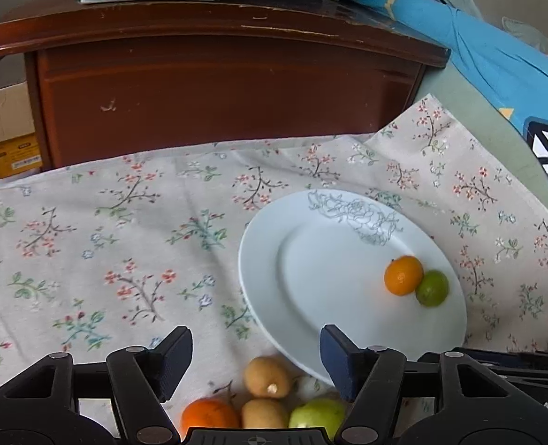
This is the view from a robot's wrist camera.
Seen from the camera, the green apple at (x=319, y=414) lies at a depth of 17.7cm.
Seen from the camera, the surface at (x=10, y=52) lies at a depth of 18.9cm.
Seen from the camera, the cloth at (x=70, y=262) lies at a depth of 23.8cm.
